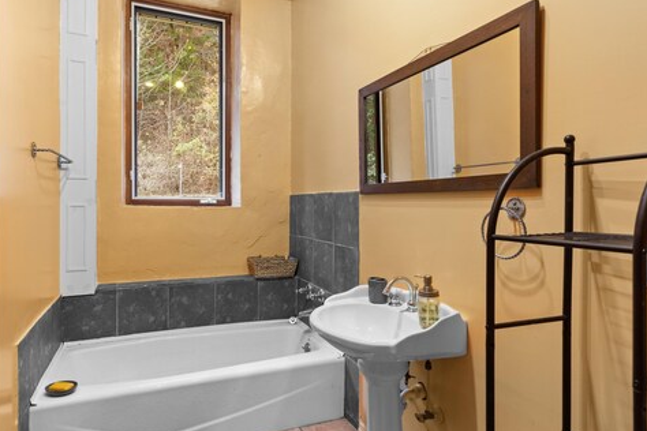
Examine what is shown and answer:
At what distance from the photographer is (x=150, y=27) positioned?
2.76 m

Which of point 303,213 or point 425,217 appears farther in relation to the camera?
point 303,213

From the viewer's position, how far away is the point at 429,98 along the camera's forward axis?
1631 millimetres

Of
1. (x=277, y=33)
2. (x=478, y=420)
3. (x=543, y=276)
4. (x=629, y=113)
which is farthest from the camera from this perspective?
(x=277, y=33)

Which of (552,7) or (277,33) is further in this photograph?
(277,33)

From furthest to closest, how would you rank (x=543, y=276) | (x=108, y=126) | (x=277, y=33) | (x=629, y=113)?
(x=277, y=33) > (x=108, y=126) > (x=543, y=276) > (x=629, y=113)

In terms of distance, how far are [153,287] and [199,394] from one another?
2.87ft

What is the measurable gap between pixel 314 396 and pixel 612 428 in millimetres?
1427

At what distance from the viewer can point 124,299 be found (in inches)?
96.8

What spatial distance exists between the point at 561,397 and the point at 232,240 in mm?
2113

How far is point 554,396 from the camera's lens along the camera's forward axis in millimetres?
1195

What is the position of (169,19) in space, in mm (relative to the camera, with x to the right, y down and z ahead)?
(-1107, -1408, 2812)

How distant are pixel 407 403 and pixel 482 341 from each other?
0.53 meters

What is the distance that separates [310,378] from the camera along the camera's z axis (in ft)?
7.14

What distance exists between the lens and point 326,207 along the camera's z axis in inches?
95.8

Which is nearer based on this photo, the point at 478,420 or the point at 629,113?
the point at 629,113

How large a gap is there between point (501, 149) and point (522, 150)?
0.09 metres

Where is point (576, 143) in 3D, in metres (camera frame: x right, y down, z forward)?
(0.67, -0.19, 1.11)

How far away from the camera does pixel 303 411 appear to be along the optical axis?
2.16m

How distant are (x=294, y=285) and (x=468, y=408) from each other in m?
1.56

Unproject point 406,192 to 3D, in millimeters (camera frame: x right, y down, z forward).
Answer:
(346, -97, 1746)

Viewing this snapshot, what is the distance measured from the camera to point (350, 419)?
220cm

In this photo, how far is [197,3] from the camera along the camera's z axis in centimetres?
279
